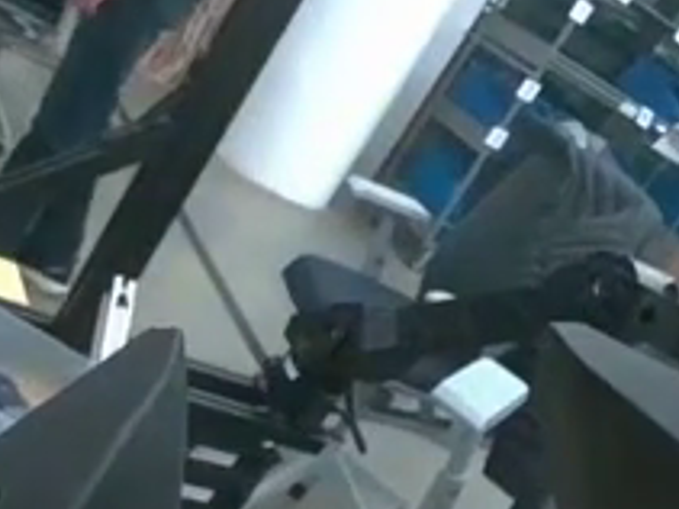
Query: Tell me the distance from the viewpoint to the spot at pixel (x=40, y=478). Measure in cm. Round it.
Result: 7 cm
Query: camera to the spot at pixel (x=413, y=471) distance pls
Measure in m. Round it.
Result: 2.90 m
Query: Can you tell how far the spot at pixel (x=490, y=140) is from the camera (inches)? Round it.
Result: 193 in
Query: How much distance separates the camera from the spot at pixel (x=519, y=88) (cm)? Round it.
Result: 488 cm
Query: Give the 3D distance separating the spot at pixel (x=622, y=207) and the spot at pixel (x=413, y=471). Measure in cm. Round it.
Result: 96 cm
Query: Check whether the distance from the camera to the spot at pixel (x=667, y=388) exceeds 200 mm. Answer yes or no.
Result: no
